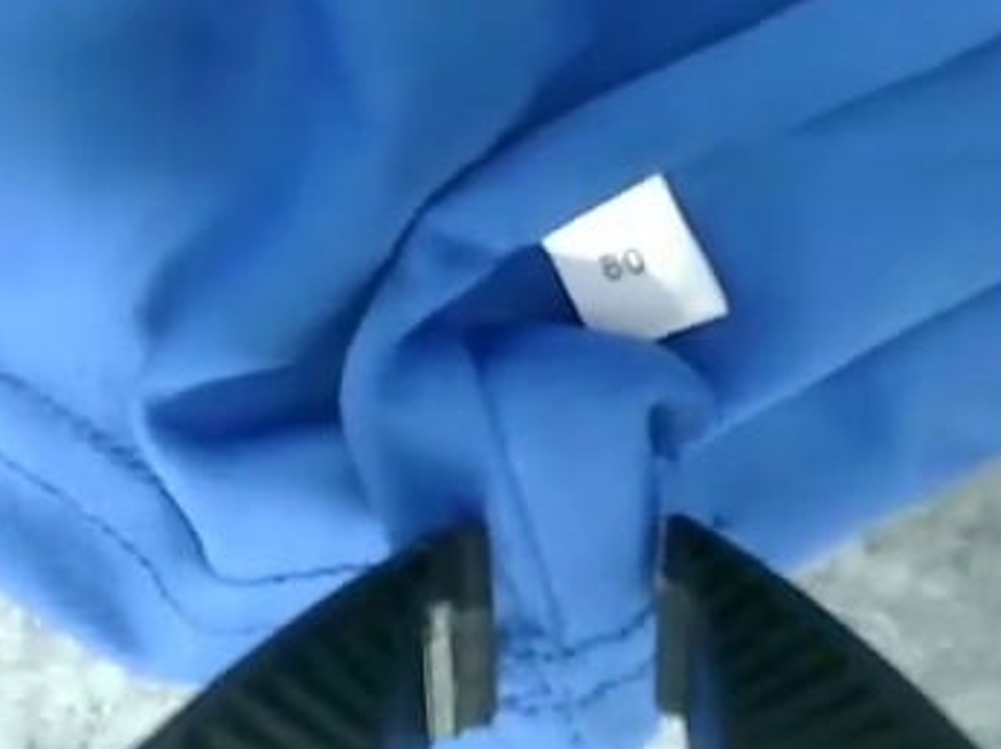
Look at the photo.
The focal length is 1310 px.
Is the small white tag's width bigger than 3 cm?
(1) No
(2) Yes
-> 1
Report the depth value at the small white tag.
(1) 13 cm
(2) 7 cm
-> 1
